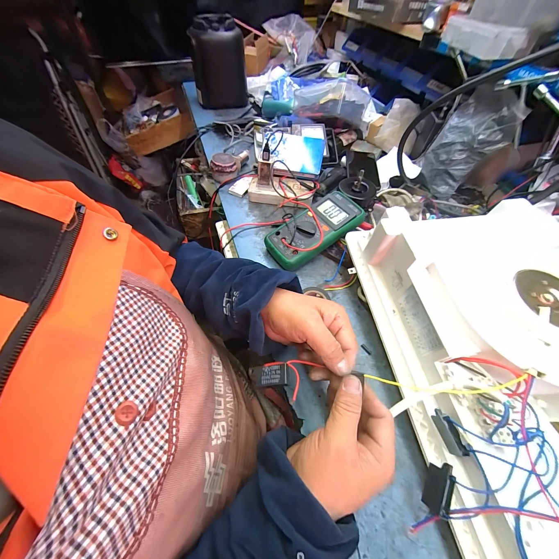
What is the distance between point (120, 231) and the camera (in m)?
0.210

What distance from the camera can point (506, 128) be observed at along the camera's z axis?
0.473 meters

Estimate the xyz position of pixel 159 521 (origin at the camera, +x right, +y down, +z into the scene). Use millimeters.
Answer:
(-95, 192, 193)

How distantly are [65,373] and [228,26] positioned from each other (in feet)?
3.513

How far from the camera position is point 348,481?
0.662ft

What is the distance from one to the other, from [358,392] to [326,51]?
1436 millimetres

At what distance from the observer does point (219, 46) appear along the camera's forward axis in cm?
80.4

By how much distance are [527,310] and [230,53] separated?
1.060 meters

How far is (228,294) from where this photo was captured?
1.001 ft

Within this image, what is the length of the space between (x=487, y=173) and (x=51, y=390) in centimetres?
83.7

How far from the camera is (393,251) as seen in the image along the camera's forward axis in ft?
1.135

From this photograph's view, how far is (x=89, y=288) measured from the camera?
0.172m

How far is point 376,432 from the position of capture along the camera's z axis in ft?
0.760

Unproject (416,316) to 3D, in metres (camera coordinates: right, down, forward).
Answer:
(0.177, 0.048, 0.314)

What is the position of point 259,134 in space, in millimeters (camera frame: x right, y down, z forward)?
(-62, -454, 760)

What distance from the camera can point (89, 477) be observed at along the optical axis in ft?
0.501

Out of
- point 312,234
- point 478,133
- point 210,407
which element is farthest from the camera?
point 478,133

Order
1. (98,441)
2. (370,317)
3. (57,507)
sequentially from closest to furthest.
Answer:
(57,507) → (98,441) → (370,317)

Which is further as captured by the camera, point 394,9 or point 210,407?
point 394,9

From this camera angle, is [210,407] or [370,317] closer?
[210,407]

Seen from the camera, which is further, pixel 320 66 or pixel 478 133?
pixel 320 66

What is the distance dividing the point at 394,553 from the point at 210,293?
1.108 feet

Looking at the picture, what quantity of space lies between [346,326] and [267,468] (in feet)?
0.516
